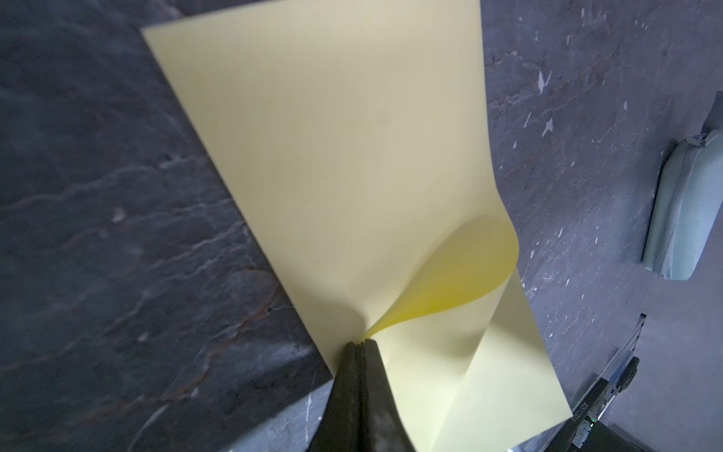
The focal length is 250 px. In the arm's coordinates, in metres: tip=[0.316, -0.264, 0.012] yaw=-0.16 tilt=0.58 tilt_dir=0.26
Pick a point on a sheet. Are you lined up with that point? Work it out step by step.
Sheet: pixel (333, 156)
Where the gripper would land: (353, 354)
Offset right in the picture ≈ -0.009 m
Offset up in the picture ≈ 0.069 m
Picture right, in the arm's axes = (cos(yaw), sin(yaw)) = (cos(-0.16), sin(-0.16)) = (0.987, -0.159)
Picture up, in the arm's axes = (-sin(yaw), cos(yaw)) = (0.159, 0.987)
Move = offset right × picture right + offset up × picture up = -0.009 × (0.987, -0.159) + 0.069 × (0.159, 0.987) = (0.002, 0.070) m
Goal = tip + move = (0.316, -0.264) + (0.002, 0.070) = (0.318, -0.194) m
Distance to move = √(0.002² + 0.070²) = 0.070 m
Lined up (within 0.02 m)? 0.070 ≥ 0.02, so no
